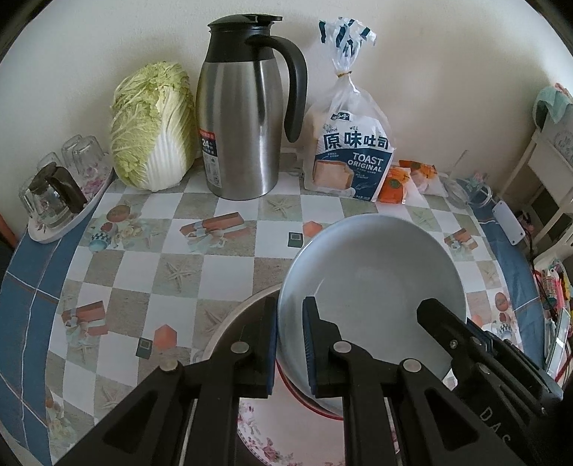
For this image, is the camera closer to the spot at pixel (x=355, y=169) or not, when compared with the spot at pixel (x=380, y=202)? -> yes
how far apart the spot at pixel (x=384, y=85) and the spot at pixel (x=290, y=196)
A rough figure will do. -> 30 cm
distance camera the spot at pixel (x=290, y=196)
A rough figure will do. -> 38 cm
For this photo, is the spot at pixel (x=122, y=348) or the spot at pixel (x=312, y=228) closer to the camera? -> the spot at pixel (x=122, y=348)
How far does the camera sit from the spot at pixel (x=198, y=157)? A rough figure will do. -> 43 cm
